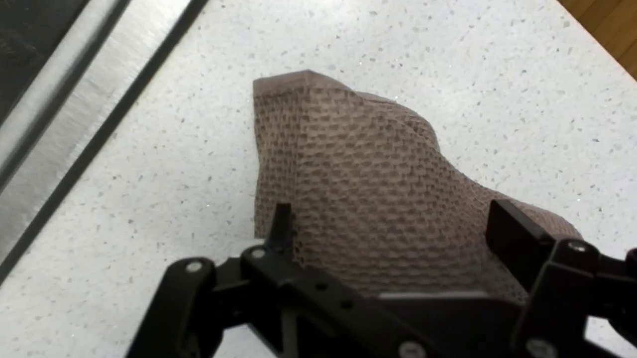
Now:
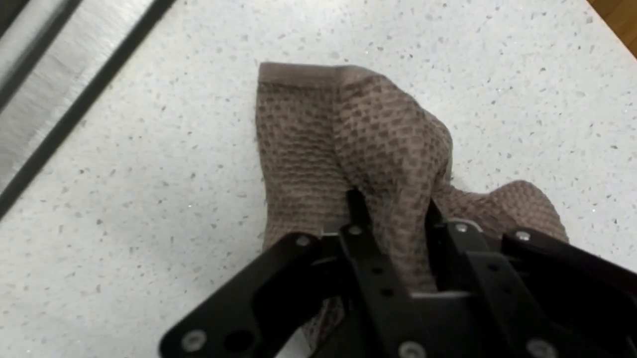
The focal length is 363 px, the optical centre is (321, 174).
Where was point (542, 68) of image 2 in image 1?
[523, 70]
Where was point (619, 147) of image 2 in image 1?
[601, 140]
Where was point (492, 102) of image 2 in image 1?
[478, 103]
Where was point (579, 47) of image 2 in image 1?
[558, 50]
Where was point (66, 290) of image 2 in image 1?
[104, 282]
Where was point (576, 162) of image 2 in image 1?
[560, 156]
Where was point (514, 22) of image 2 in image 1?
[495, 29]
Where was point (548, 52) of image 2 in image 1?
[528, 55]
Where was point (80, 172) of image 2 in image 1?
[113, 178]
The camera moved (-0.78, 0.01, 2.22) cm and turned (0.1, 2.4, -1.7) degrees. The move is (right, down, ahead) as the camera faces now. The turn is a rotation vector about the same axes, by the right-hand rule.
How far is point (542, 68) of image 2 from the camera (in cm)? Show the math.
Same point in image 1: (523, 70)
Lens distortion: small
With the camera's turn undone = (523, 70) rotated by (-0.1, -2.4, 1.7) degrees = (506, 79)
Shift in x = 506 - 542 = -36 px
Pixels from centre = 506 - 321 = 185 px
Depth = (focal length × move right - pixels from centre × move ahead) / shift = (363 × (-0.78) - 185 × 2.22) / (-36) = (-283.14 - 410.7) / (-36) = -693.84 / (-36) = 19.3 cm
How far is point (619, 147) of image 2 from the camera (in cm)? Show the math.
Same point in image 1: (601, 140)
Lens distortion: small
With the camera's turn undone = (601, 140) rotated by (-0.1, -2.4, 1.7) degrees = (578, 150)
Shift in x = 578 - 619 = -41 px
Pixels from centre = 578 - 321 = 257 px
Depth = (focal length × move right - pixels from centre × move ahead) / shift = (363 × (-0.78) - 257 × 2.22) / (-41) = (-283.14 - 570.54) / (-41) = -853.68 / (-41) = 20.8 cm
